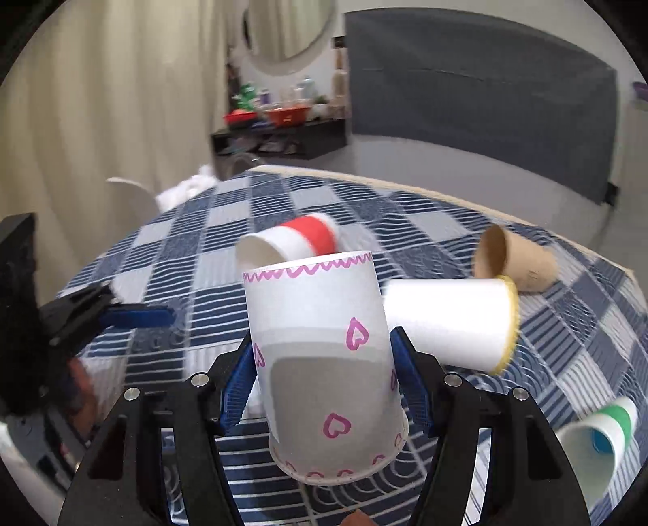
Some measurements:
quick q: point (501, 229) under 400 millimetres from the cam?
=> Yes.
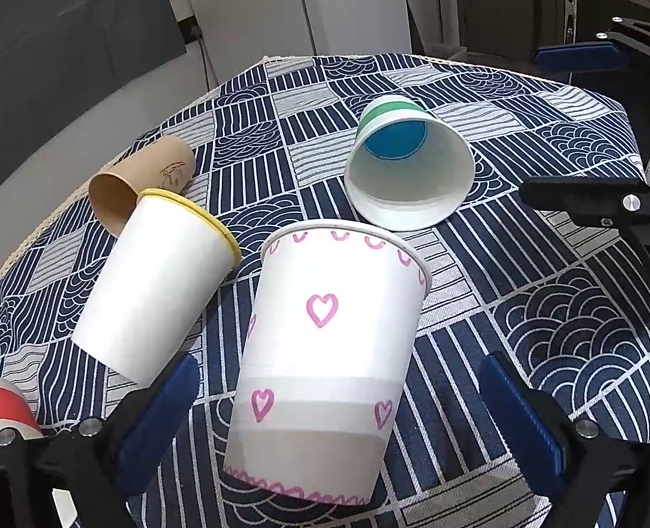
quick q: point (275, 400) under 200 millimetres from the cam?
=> Yes.
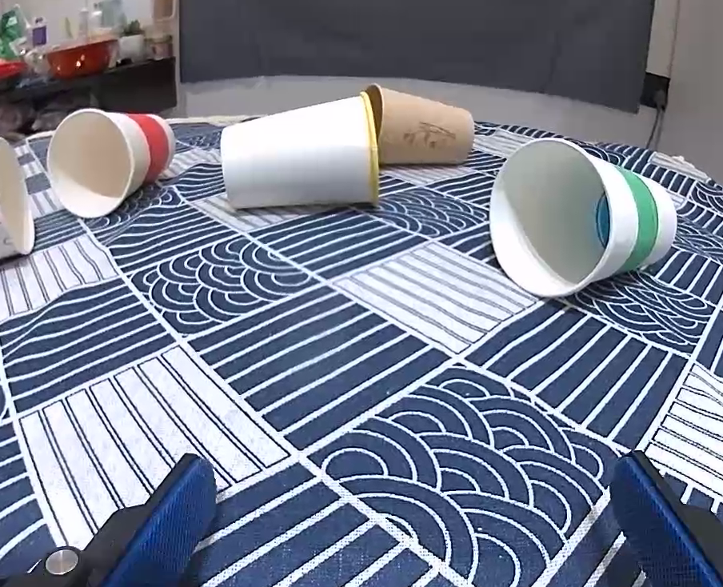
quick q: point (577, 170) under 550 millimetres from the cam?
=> Yes.
